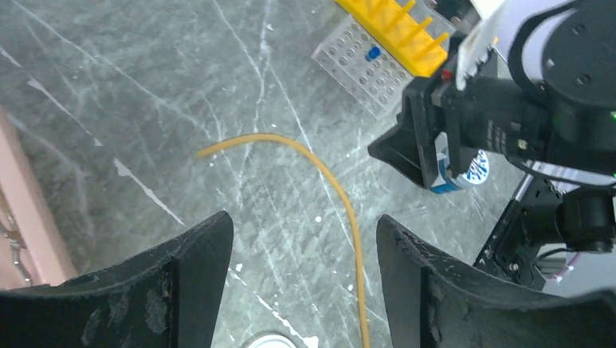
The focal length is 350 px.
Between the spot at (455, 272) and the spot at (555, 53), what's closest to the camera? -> the spot at (455, 272)
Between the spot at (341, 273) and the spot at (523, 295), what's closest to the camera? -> the spot at (523, 295)
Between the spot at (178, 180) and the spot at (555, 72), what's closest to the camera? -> the spot at (555, 72)
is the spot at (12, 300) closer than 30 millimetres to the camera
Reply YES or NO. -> NO
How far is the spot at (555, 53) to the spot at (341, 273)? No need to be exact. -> 333 millimetres
